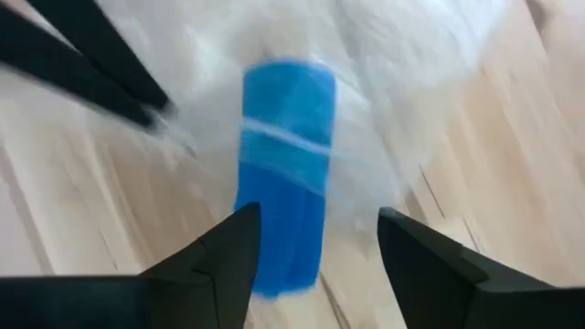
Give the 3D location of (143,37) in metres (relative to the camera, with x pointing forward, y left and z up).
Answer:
(0.188, 0.097, 0.082)

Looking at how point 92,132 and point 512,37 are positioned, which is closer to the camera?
point 92,132

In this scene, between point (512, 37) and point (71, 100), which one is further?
point (512, 37)

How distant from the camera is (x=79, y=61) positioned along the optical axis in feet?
0.213

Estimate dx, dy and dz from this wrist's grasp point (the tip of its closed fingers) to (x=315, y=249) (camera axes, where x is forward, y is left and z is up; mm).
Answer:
(37, 0, -23)

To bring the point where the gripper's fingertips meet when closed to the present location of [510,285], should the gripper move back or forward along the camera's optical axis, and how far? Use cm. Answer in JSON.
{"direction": "back", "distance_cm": 5.3}

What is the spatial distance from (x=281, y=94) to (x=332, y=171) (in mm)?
71

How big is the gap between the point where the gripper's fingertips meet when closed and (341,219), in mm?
89

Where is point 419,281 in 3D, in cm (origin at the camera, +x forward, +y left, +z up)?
(7.8, -3.3, -3.1)

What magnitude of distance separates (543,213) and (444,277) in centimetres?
19.2

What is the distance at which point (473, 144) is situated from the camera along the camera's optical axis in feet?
0.661

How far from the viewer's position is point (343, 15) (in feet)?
0.648

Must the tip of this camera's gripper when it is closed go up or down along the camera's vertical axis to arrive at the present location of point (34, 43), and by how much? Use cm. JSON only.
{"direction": "up", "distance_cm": 4.4}

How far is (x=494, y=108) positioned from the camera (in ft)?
0.666

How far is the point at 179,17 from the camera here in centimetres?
19.0

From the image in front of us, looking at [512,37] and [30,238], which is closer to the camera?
[30,238]

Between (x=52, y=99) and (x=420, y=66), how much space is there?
240mm

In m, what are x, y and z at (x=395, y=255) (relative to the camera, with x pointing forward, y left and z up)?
(0.091, -0.031, -0.028)

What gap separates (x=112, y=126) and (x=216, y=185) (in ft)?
0.245

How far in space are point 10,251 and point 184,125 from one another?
13.0 cm

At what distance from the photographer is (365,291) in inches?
7.61

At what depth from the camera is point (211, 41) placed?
191 millimetres

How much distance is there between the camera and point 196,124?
0.190m

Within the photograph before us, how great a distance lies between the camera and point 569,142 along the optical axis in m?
0.205

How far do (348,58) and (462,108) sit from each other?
8.5cm
